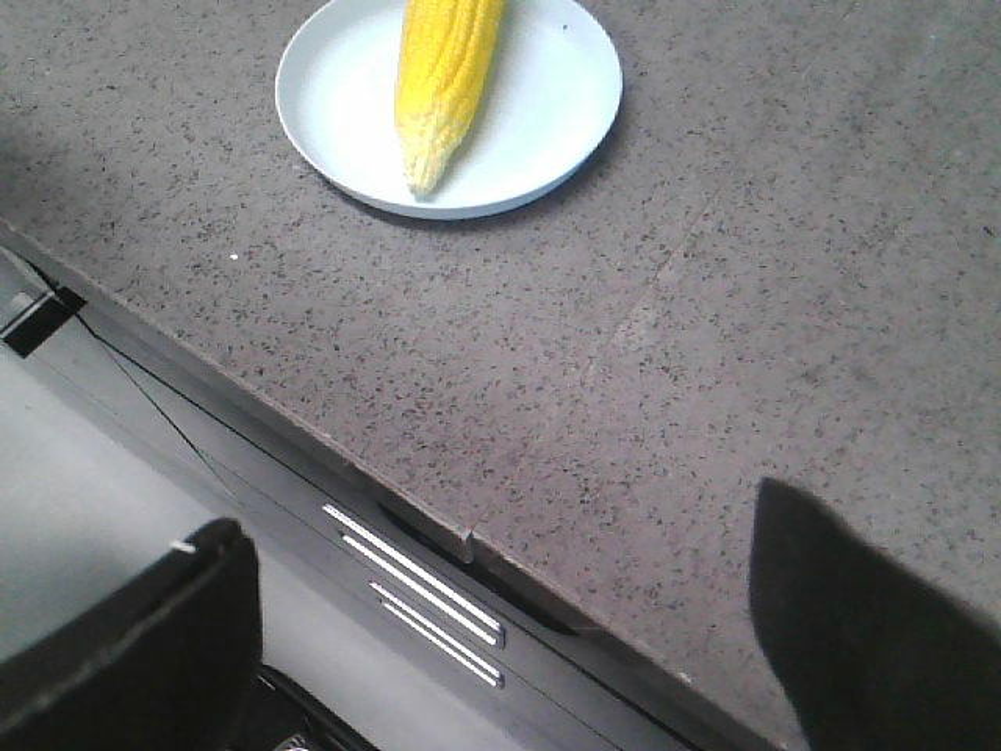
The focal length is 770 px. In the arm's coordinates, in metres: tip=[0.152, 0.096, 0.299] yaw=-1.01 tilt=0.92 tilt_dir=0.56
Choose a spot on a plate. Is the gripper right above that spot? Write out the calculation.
Plate: pixel (554, 86)
Where the gripper would land: (518, 730)
Error right in the image ≈ 0.028 m
Error up in the image ≈ 0.325 m
Image right, in the arm's axes = (cos(yaw), sin(yaw)) = (cos(-1.01), sin(-1.01)) = (0.532, -0.847)
Image up, in the arm's axes = (-sin(yaw), cos(yaw)) = (0.847, 0.532)
Move = error right × image right + error up × image up = 0.028 × (0.532, -0.847) + 0.325 × (0.847, 0.532) = (0.290, 0.149) m
New position = tip + move = (0.152, 0.096) + (0.290, 0.149) = (0.442, 0.245) m
Length of the move = √(0.290² + 0.149²) = 0.326 m
Lined up (within 0.02 m)? 0.326 ≥ 0.02, so no
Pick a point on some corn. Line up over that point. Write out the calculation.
Corn: pixel (449, 35)
Where the gripper would land: (518, 730)
Error right in the image ≈ -0.027 m
Error up in the image ≈ 0.311 m
Image right, in the arm's axes = (cos(yaw), sin(yaw)) = (cos(-1.01), sin(-1.01)) = (0.532, -0.847)
Image up, in the arm's axes = (-sin(yaw), cos(yaw)) = (0.847, 0.532)
Move = error right × image right + error up × image up = -0.027 × (0.532, -0.847) + 0.311 × (0.847, 0.532) = (0.249, 0.188) m
New position = tip + move = (0.152, 0.096) + (0.249, 0.188) = (0.401, 0.284) m
Length of the move = √(0.249² + 0.188²) = 0.312 m
Lined up before moving (within 0.02 m)? 0.312 ≥ 0.02, so no
